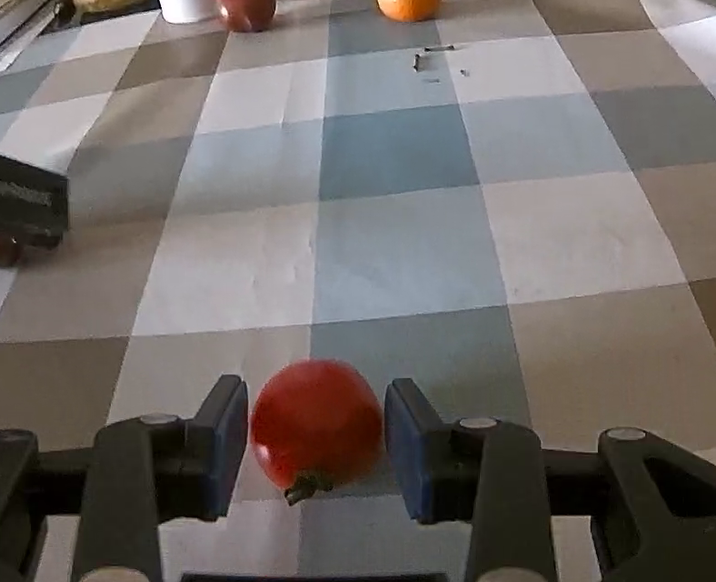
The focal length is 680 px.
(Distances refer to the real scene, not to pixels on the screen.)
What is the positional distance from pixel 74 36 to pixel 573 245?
0.40m

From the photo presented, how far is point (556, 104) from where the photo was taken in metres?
0.29

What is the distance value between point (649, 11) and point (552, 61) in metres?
0.09

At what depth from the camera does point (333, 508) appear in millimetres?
173

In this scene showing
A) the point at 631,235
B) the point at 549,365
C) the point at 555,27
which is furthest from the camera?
the point at 555,27

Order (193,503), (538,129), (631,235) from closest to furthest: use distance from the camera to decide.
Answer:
(193,503) < (631,235) < (538,129)

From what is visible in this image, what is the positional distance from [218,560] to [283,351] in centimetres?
7.2

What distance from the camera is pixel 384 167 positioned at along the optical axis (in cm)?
27.6

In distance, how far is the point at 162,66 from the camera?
0.38 meters

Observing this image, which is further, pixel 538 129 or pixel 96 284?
pixel 538 129

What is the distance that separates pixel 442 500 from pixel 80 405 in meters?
0.15

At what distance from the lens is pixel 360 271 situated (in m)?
0.23

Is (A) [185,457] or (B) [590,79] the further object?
(B) [590,79]

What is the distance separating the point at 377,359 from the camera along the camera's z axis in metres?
0.21

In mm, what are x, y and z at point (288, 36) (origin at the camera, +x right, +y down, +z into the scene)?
(-41, -151, 383)

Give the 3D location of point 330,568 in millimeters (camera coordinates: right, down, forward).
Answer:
(-6, 70, 161)

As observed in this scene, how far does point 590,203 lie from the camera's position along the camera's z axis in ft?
0.80

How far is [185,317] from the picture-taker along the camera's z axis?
0.23 meters

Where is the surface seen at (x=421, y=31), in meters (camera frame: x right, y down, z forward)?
(0.037, -0.146, 0.364)

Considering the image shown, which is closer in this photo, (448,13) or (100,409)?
(100,409)

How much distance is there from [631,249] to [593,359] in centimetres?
5.2

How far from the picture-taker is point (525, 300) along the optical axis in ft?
0.71
